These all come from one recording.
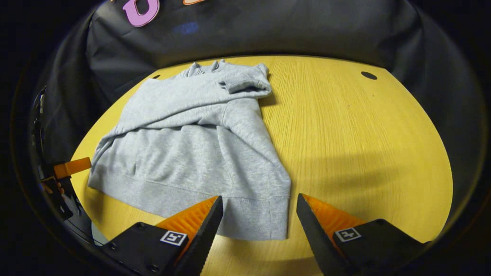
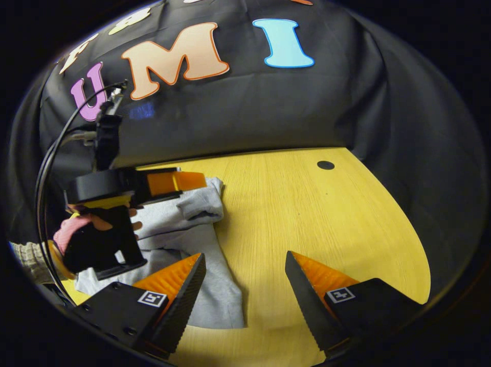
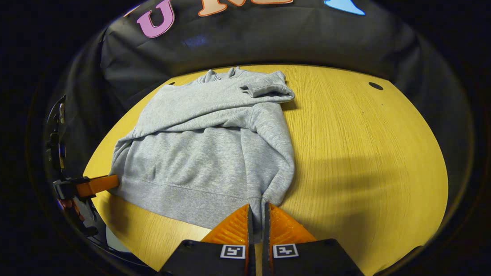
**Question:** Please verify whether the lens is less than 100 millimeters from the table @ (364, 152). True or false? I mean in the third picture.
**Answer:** False.

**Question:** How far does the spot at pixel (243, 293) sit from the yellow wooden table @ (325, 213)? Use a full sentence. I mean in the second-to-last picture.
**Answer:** Between the yellow wooden table @ (325, 213) and the spot at pixel (243, 293), the distance is 240 millimeters.

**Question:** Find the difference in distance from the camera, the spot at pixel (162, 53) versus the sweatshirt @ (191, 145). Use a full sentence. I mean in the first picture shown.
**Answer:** The spot at pixel (162, 53) sits deeper in the scene than the sweatshirt @ (191, 145), by 311 millimeters.

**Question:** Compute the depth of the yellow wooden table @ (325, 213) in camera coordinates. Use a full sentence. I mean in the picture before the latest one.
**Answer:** Measured from the camera, the yellow wooden table @ (325, 213) is 318 millimeters away.

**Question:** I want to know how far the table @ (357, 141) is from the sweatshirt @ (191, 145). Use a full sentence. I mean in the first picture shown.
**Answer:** The table @ (357, 141) and the sweatshirt @ (191, 145) sit about 257 millimeters from each other.

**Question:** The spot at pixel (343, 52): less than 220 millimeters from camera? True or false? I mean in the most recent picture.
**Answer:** False.

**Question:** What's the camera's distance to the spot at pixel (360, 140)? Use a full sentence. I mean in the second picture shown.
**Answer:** Seen from the camera, the spot at pixel (360, 140) lies at a depth of 550 millimeters.

